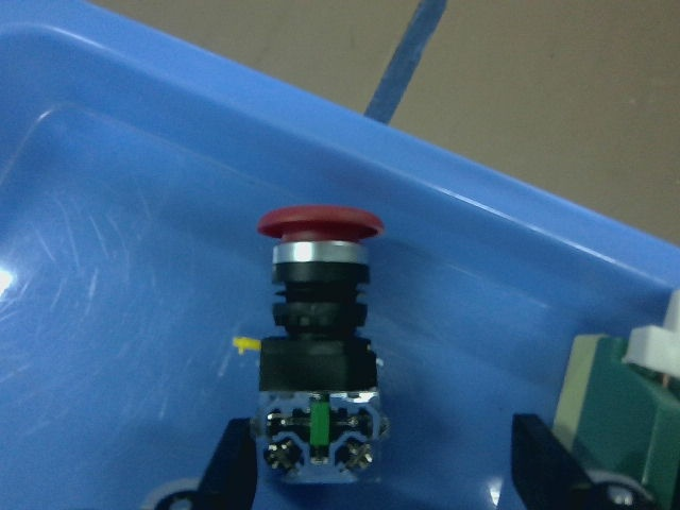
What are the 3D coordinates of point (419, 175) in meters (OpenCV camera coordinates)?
(0.024, -0.025, 0.154)

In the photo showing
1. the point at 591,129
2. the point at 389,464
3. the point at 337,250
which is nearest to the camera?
the point at 337,250

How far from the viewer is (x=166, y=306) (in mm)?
166

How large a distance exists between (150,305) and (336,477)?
83 millimetres

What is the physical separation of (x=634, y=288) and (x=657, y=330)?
0.017 m

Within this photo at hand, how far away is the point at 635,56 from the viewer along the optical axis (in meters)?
0.200

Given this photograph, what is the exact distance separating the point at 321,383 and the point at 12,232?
12.0cm

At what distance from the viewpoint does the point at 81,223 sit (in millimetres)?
170

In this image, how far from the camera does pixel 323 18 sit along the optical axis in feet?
0.638

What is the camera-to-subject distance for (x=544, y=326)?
17.2 cm

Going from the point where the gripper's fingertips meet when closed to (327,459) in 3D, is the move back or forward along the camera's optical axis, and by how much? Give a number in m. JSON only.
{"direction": "back", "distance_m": 0.027}

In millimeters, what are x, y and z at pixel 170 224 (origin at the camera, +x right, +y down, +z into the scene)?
(-60, -11, 172)

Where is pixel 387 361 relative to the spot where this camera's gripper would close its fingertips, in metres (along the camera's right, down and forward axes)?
(0.003, -0.022, 0.007)

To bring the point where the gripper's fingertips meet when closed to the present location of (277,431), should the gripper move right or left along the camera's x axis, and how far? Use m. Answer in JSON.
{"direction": "left", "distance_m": 0.030}

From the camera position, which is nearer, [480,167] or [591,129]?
[480,167]

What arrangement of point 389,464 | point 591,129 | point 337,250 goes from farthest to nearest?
point 591,129
point 389,464
point 337,250

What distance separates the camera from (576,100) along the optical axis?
0.194 m

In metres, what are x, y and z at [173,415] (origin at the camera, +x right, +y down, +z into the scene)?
(-0.055, 0.051, 0.159)

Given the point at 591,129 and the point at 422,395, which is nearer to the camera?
the point at 422,395

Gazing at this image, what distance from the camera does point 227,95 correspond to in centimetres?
15.6

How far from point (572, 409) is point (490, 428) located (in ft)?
0.087

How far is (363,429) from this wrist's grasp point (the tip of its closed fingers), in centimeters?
2.8

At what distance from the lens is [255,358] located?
0.541ft

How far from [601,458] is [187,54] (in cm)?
17.3

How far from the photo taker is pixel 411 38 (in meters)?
0.195

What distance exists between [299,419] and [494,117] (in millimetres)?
133
